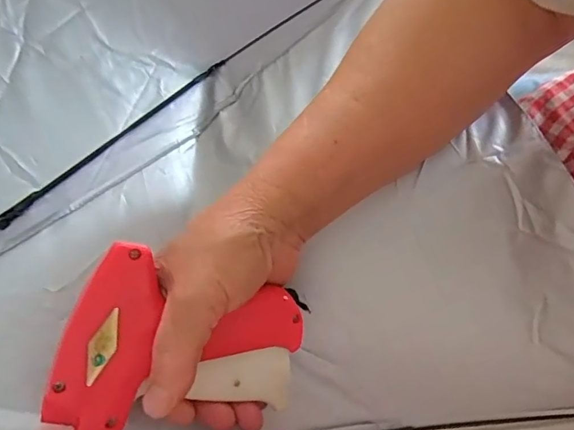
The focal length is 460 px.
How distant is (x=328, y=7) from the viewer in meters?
0.351

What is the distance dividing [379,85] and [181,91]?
14.9 cm

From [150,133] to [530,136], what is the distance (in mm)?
253

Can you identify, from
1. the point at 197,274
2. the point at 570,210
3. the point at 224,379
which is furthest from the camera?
the point at 570,210

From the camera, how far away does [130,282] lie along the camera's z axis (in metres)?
0.222

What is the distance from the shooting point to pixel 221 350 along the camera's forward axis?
24.5 cm

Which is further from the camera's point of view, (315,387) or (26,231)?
(315,387)

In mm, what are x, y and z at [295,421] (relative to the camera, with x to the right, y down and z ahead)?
(5, 129, 284)

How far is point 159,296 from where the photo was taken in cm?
22.9

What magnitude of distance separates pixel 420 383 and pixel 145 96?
26.8 centimetres

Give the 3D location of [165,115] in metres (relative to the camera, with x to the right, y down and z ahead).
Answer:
(-0.084, -0.069, 0.320)

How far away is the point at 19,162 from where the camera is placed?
27.0 cm

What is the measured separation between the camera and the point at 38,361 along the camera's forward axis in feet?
0.787

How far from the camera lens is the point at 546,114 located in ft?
1.008

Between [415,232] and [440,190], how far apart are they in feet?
0.108

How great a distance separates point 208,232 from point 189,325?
4.7 centimetres

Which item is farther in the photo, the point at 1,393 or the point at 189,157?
the point at 189,157

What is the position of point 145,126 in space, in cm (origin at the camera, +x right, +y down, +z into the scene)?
(-9.4, -5.9, 31.1)

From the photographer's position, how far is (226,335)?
24.6cm

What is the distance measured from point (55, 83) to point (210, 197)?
4.69 inches

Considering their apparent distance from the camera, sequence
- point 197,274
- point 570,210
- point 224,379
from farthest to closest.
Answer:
point 570,210
point 224,379
point 197,274

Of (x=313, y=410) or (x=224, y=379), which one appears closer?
(x=224, y=379)

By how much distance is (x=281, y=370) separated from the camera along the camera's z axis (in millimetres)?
259
